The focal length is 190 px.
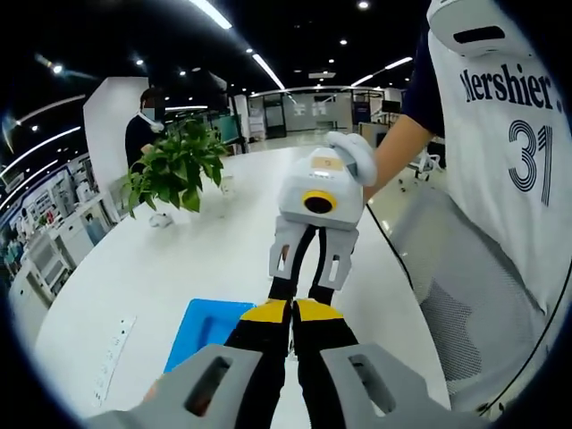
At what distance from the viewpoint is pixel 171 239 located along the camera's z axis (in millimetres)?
533

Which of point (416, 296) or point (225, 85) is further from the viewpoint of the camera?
point (225, 85)

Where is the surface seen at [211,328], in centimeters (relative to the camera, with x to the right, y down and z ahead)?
(-13.6, 19.7, 26.5)

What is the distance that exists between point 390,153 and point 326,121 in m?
6.38

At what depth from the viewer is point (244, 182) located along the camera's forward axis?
91.0 cm

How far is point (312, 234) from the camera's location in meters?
0.20

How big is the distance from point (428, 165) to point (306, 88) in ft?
16.82

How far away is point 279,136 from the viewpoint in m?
5.99

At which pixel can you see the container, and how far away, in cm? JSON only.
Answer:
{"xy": [204, 330], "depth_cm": 25.9}

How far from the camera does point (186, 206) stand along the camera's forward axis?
51.0 cm

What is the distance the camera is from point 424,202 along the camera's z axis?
1.075ft

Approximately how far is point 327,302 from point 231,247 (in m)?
0.37

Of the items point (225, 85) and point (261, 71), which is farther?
point (261, 71)

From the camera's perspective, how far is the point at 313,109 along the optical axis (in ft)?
18.35

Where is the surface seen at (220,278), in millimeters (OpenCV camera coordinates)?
(-151, 138, 376)

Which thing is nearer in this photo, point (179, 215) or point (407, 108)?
point (407, 108)

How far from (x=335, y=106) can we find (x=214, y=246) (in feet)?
21.36

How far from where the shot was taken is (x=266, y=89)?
5365 mm
